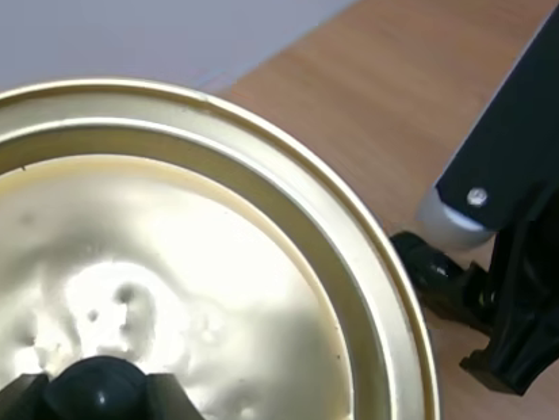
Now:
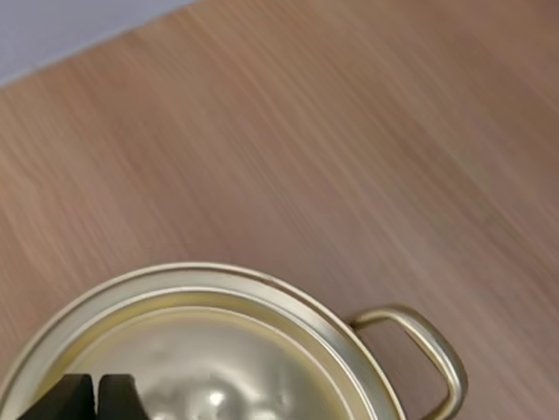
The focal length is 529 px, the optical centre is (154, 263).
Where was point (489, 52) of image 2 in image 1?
[417, 130]
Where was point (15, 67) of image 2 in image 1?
hidden
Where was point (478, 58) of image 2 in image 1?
[409, 138]
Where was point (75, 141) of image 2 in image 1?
hidden
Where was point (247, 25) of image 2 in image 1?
hidden
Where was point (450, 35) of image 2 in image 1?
[380, 123]
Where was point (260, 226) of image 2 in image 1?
hidden
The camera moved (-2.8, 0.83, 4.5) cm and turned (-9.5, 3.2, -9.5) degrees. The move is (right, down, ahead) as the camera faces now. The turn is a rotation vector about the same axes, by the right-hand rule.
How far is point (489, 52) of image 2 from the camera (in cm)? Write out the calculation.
Same point in image 1: (417, 130)
Lens distortion: small
Without the rotation = (417, 130) rotated by (9.5, -3.2, 9.5) degrees = (419, 83)
Disparity in x = 419 − 489 = -70 px
Pixels from centre = 419 − 154 = 265 px
Depth = (focal length × move right − pixels from centre × move ahead) ÷ disparity = (529 × (-2.8) − 265 × 4.5) ÷ (-70) = (-1481.2 − 1192.5) ÷ (-70) = -2673.7 ÷ (-70) = 38.2 cm
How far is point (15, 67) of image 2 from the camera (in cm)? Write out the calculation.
Same point in image 1: hidden, so can't triangulate
Estimated depth ≈ 36.8 cm
